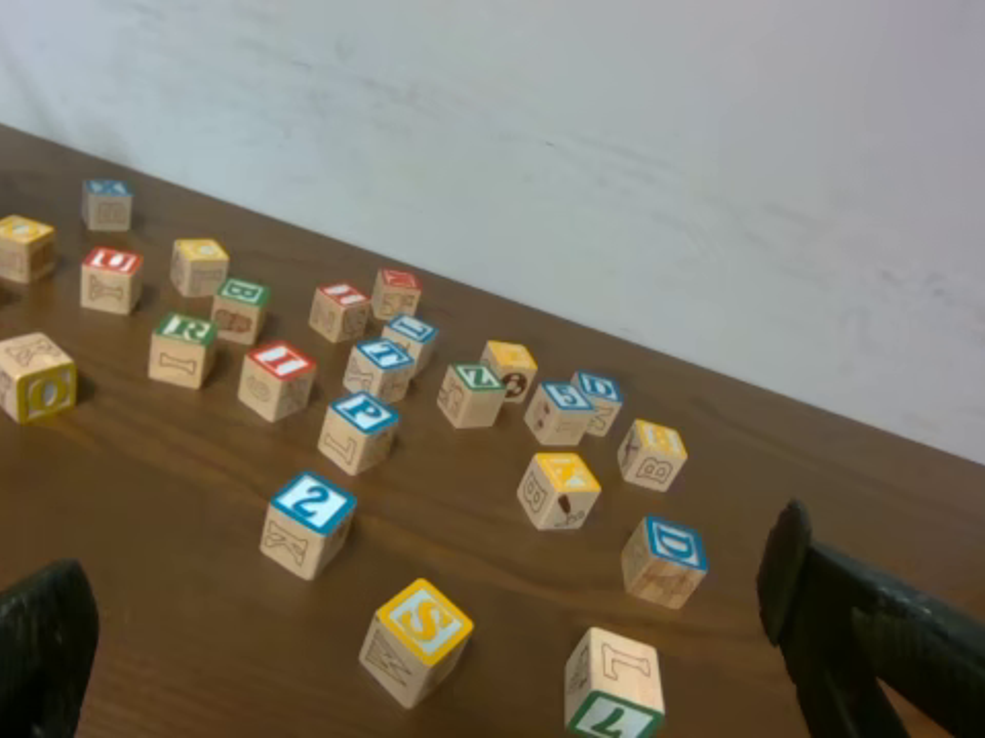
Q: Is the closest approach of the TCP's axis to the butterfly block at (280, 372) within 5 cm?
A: No.
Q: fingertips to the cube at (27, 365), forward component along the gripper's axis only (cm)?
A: About 21.5 cm.
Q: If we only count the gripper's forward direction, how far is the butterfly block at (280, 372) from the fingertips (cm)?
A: About 25.9 cm.
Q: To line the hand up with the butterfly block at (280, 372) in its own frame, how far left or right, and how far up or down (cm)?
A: 7.7 cm to the left, 8.4 cm down.
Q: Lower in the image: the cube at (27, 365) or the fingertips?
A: The fingertips.
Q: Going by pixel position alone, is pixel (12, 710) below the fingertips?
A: Yes.
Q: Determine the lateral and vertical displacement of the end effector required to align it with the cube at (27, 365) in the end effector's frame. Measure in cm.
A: 18.7 cm to the left, 6.0 cm down.
